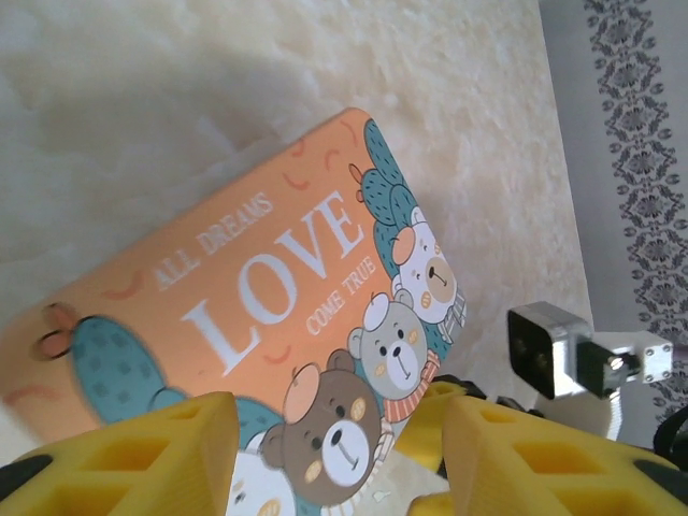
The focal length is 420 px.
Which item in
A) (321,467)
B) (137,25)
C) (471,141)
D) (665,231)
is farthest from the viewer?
(665,231)

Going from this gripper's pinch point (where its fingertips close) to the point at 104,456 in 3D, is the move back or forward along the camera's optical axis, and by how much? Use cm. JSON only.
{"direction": "back", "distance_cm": 2.6}

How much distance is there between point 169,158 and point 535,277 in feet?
1.317

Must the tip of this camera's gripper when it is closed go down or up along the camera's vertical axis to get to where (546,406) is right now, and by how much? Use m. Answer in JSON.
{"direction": "down", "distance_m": 0.049}

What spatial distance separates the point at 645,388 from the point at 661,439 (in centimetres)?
44.0

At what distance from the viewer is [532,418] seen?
0.077 metres

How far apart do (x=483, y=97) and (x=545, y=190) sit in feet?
0.503

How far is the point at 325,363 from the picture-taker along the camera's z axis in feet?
0.538

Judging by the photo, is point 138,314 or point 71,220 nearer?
point 138,314

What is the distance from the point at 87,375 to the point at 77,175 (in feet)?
0.347

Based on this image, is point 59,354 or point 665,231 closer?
point 59,354

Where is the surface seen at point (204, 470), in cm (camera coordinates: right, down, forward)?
(-2.3, 3.6, 7.2)

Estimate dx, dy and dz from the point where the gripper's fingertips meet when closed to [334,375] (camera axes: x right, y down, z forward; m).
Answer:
(-0.002, 0.011, 0.073)

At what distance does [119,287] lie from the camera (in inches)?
4.67

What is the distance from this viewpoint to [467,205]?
384 mm

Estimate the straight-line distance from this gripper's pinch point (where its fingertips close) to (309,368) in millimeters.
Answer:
66

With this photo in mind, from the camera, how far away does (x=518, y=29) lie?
0.515 m

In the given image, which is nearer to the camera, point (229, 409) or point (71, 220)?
point (229, 409)

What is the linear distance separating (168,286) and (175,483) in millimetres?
76

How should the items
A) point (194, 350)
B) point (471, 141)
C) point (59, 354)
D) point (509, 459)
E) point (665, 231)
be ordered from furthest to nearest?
point (665, 231) → point (471, 141) → point (194, 350) → point (59, 354) → point (509, 459)

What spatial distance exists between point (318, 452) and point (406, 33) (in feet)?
1.096

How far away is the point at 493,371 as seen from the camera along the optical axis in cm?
38.3

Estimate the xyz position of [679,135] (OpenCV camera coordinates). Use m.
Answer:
(0.436, -0.160, 0.532)

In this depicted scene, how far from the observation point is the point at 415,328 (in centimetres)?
20.2

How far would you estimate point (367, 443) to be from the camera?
173 millimetres

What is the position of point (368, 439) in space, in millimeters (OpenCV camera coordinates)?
(13, 73, 174)

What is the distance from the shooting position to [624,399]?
60.6cm
